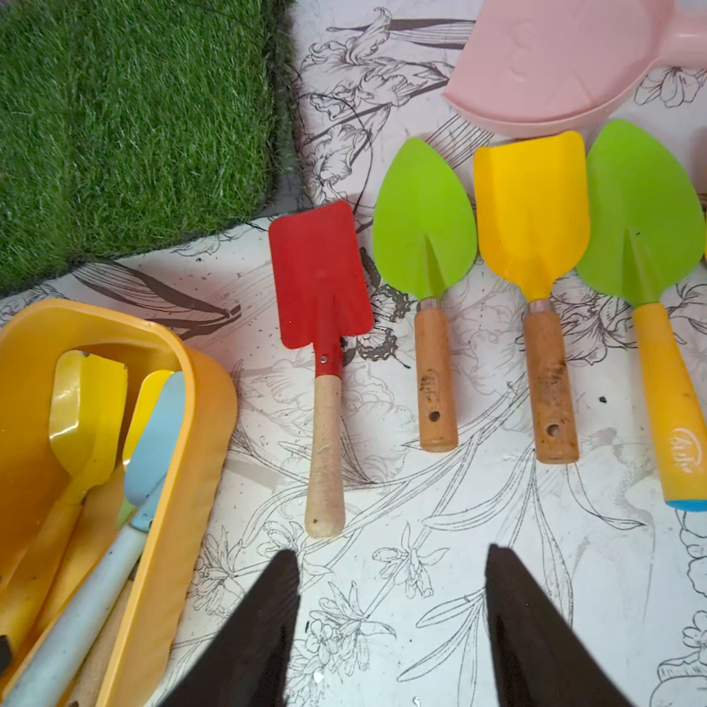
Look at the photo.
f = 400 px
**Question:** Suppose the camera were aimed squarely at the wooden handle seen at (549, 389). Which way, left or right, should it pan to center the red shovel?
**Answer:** Left

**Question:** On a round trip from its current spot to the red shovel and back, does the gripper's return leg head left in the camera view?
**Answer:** No

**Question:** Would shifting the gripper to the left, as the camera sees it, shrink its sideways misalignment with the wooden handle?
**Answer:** No

